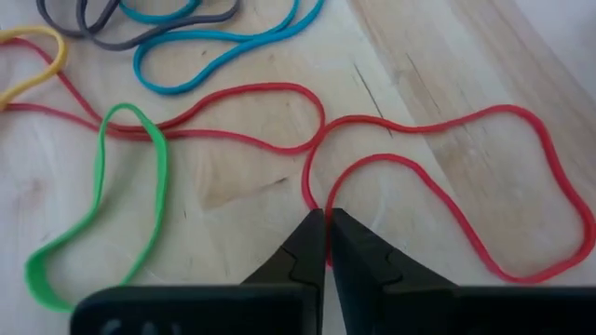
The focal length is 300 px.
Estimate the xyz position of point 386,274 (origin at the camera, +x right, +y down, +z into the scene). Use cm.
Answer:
(1.8, 2.1, 6.2)

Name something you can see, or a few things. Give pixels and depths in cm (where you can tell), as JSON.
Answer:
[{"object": "long red band", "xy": [439, 190]}, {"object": "green band", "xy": [140, 186]}, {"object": "loop run close together", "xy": [310, 197], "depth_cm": 12.4}]

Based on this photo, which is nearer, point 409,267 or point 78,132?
point 409,267

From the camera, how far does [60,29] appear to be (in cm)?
15.5

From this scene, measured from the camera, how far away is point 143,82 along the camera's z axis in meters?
0.144

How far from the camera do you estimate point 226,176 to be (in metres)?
0.131

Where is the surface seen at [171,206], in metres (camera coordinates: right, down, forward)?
(-0.055, 0.015, 0.129)

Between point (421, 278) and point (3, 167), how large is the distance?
7.16 inches

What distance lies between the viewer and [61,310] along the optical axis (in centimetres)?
11.6

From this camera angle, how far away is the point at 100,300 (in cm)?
3.5

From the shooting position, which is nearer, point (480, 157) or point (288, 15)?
point (480, 157)

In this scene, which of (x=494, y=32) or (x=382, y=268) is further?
(x=494, y=32)

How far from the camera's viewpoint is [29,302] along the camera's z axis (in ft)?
0.396

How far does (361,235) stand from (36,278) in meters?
0.131

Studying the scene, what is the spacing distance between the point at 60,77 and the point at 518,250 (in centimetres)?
22.1

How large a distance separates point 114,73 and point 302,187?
11.2cm

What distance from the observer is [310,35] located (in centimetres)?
14.3

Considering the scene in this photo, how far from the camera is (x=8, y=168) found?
0.139m
